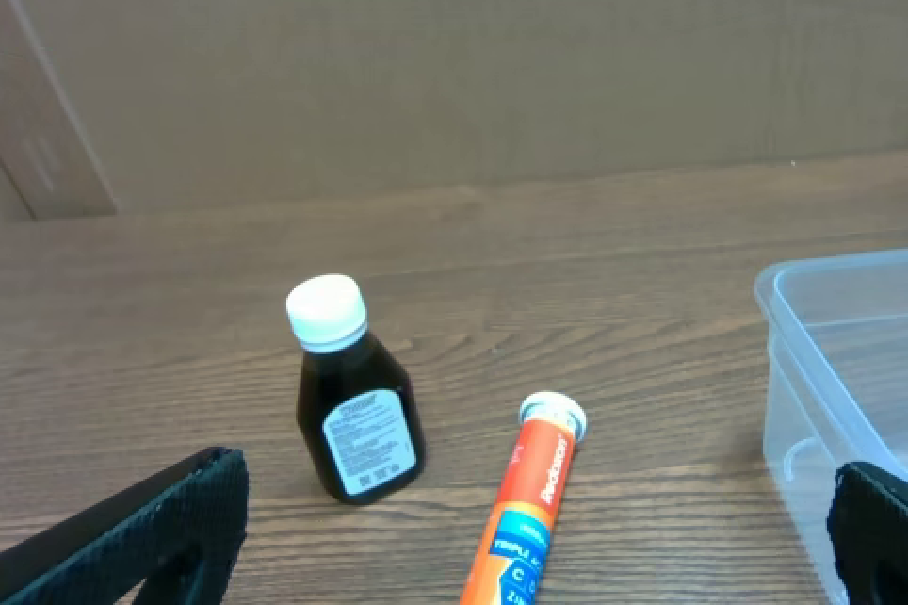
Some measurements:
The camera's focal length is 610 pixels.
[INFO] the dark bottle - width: 47 mm.
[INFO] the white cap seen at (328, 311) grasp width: 29 mm.
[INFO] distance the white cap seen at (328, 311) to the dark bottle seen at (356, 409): 47 mm.
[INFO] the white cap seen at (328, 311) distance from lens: 251 mm.
